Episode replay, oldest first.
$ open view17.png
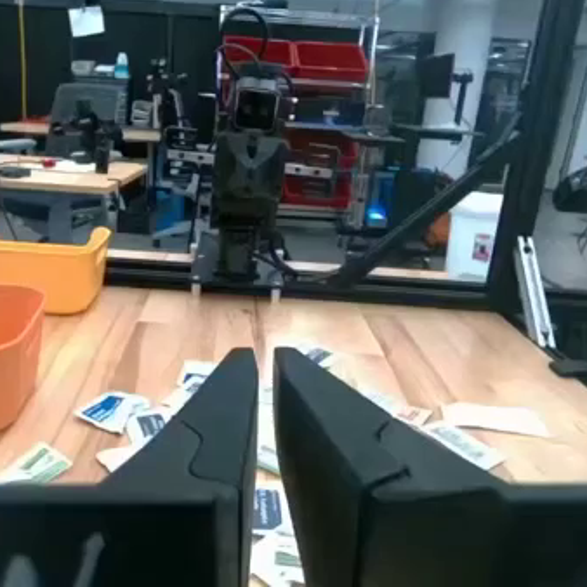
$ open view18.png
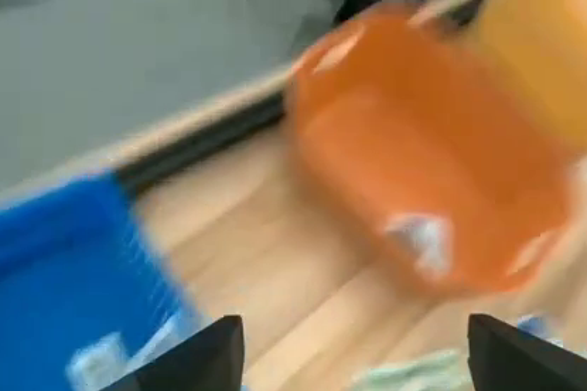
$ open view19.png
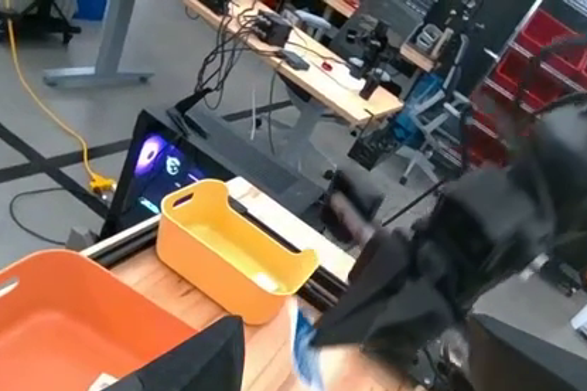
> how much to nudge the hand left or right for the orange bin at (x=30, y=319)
left: 29.1 cm
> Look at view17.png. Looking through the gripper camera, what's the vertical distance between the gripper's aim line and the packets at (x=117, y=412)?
down: 20.7 cm
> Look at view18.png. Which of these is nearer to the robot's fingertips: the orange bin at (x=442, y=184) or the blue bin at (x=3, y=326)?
the blue bin
